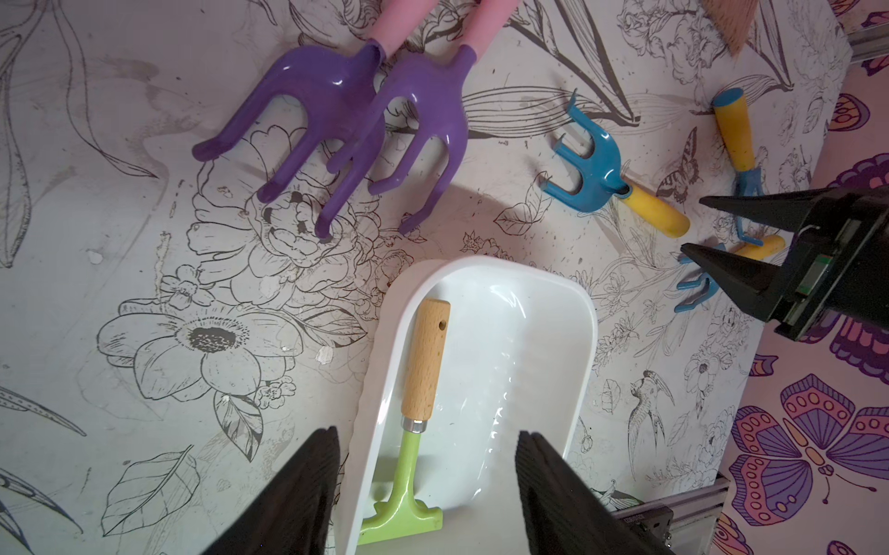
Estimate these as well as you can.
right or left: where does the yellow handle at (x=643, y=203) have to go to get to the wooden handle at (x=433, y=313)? left
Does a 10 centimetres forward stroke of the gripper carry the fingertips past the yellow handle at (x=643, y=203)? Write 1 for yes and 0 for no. 0
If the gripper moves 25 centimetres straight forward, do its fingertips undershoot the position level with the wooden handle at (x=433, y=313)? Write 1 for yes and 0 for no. 0
